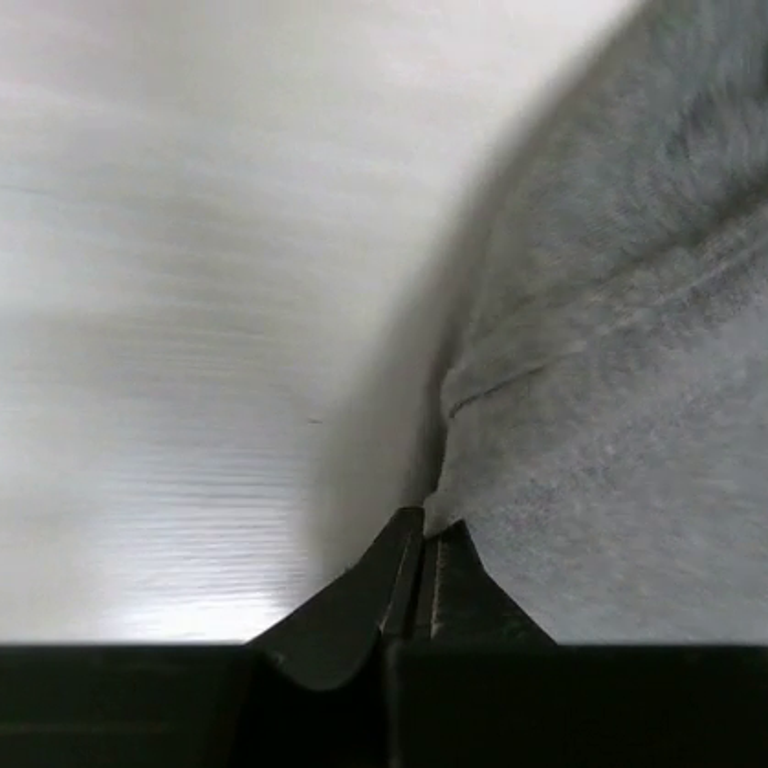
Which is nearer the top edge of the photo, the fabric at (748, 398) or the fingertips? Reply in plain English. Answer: The fabric at (748, 398) is nearer the top of the photo than the fingertips.
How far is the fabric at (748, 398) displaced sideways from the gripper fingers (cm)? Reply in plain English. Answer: The arm's lateral step to align the jaws with the fabric is 7.2 centimeters to the right.
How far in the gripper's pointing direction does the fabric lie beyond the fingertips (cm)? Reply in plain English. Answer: The fingertips would come level with the fabric after a forward move of 3.2 centimeters.
